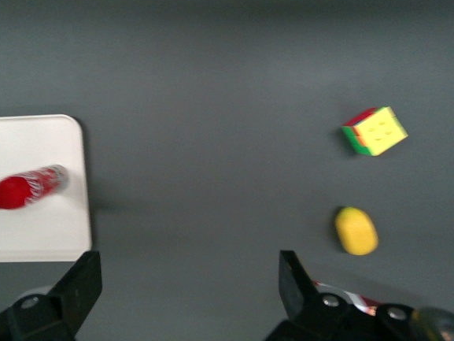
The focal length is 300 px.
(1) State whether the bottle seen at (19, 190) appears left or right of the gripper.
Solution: left
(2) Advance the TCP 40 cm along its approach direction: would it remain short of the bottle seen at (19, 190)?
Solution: no
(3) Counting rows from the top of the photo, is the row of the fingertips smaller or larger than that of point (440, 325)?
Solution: smaller
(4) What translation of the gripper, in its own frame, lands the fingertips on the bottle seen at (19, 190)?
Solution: left by 25.7 cm, down by 3.6 cm and forward by 26.9 cm
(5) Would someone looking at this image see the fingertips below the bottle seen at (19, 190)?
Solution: yes
